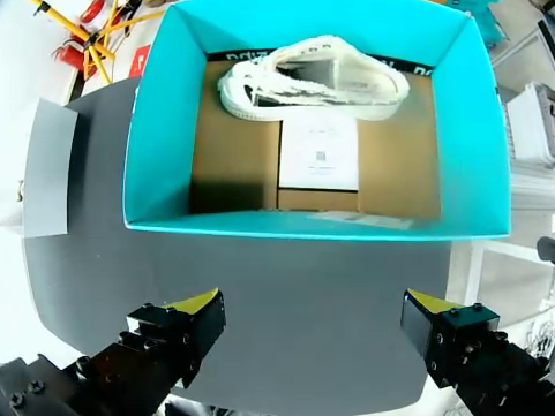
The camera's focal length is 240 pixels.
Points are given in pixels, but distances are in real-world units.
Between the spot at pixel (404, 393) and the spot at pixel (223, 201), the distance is 19.4 in.
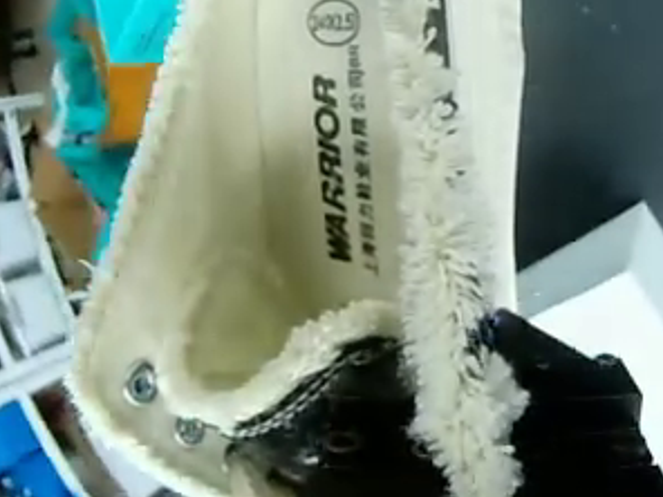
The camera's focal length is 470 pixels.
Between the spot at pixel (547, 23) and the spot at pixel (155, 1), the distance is 13.9 in.
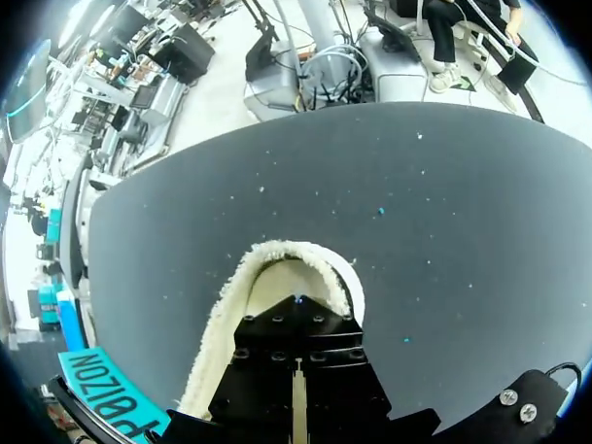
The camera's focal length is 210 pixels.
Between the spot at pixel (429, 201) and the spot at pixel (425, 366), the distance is 4.6 in.
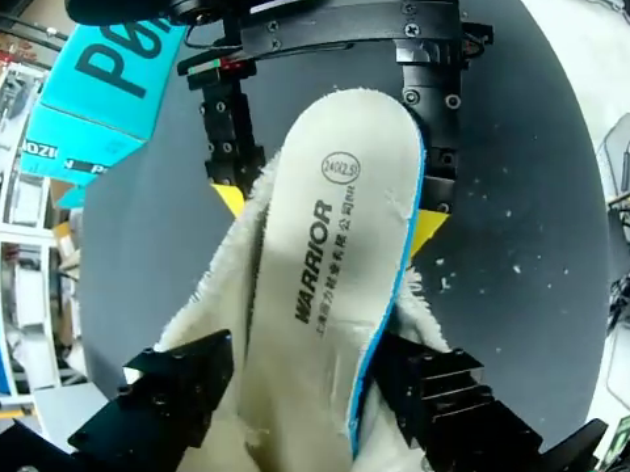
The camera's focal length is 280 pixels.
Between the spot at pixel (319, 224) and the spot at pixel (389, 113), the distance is 2.0 in.
